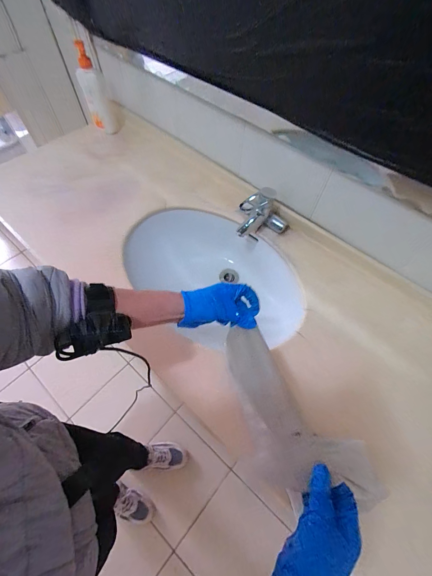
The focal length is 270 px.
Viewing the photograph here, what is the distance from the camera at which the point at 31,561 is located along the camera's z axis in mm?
213

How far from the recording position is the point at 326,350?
600 millimetres

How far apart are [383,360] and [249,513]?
2.897 feet

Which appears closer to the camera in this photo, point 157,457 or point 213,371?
point 213,371

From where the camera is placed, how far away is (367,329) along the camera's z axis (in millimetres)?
597

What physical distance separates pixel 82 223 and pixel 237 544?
4.086 feet

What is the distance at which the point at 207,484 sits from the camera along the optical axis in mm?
1125

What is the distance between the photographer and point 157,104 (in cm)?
87.3

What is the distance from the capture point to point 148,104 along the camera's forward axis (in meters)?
0.887

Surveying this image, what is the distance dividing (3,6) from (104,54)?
10.56 inches

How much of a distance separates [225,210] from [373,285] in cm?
45.7

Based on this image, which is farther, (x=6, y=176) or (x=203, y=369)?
(x=6, y=176)

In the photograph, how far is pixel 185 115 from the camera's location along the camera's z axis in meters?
0.854

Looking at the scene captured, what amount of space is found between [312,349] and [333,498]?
1.060ft

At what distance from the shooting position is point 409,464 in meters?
0.510

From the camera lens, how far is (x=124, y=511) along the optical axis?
3.327 feet

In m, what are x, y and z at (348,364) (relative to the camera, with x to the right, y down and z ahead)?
(0.291, 0.169, 0.593)

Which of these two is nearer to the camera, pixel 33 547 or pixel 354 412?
pixel 33 547

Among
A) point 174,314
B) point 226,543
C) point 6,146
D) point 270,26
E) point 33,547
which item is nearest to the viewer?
point 33,547

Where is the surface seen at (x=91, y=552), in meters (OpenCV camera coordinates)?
(-0.181, 0.386, 0.392)

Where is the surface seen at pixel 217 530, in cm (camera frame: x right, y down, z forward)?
(0.5, 93.3, 103.2)

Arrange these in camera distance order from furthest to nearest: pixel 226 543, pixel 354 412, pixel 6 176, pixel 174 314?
1. pixel 226 543
2. pixel 6 176
3. pixel 354 412
4. pixel 174 314

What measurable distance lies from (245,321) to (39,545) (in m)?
0.328
